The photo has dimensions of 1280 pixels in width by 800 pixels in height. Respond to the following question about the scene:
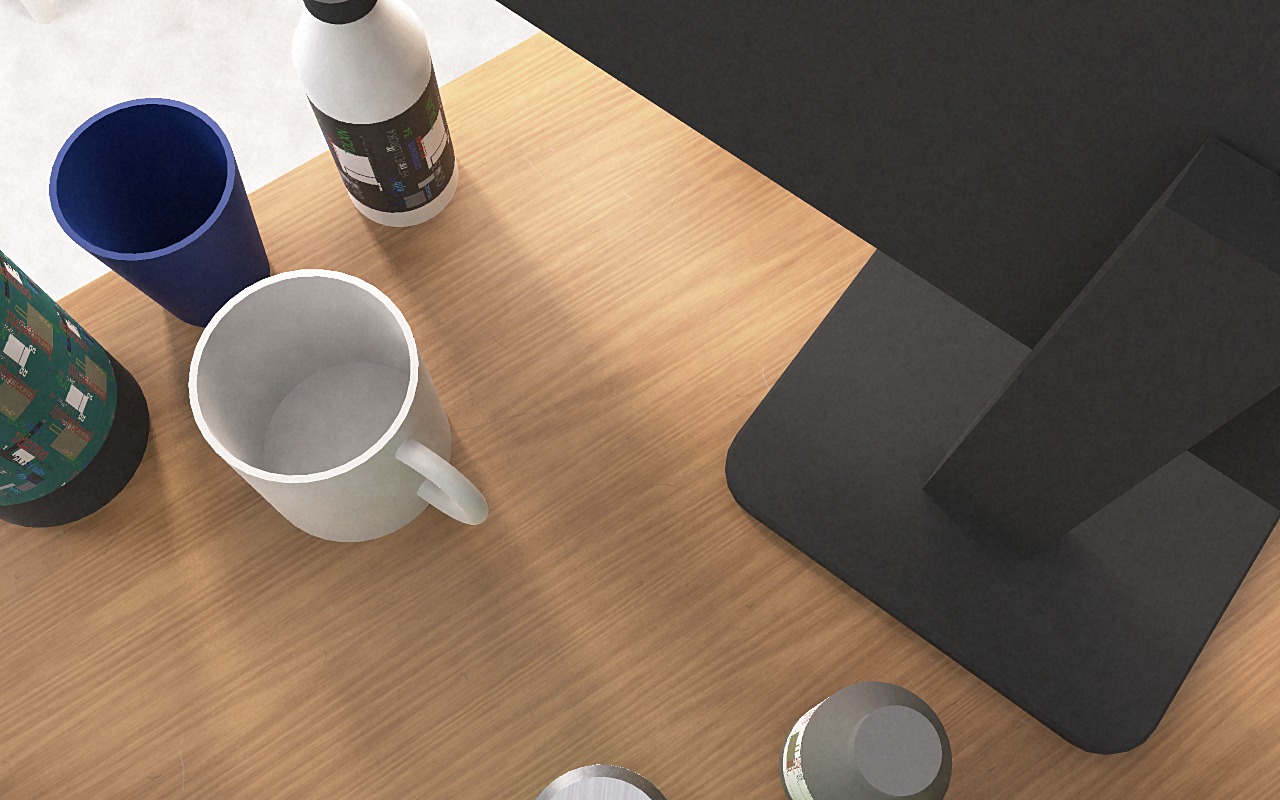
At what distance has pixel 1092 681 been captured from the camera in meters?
0.541

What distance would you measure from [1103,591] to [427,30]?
1.238 metres

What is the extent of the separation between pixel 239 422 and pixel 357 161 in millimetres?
127

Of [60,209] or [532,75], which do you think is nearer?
[60,209]

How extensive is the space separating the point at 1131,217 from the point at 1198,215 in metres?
0.056

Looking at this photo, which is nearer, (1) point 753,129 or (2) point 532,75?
(1) point 753,129

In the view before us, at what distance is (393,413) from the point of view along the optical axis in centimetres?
58.4

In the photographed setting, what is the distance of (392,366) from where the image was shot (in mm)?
589

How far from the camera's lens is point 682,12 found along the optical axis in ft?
1.418

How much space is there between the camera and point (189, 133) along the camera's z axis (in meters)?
0.545

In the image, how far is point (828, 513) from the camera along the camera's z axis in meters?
0.564

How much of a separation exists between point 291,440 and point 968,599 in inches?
12.37

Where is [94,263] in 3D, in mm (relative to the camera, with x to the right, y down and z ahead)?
(-631, -158, 1452)

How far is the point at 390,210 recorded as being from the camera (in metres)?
0.604

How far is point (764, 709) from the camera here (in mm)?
545

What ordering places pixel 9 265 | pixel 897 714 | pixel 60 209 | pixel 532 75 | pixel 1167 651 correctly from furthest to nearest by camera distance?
1. pixel 532 75
2. pixel 1167 651
3. pixel 60 209
4. pixel 9 265
5. pixel 897 714

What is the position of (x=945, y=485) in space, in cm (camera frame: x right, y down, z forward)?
(13.3, 3.7, 54.8)
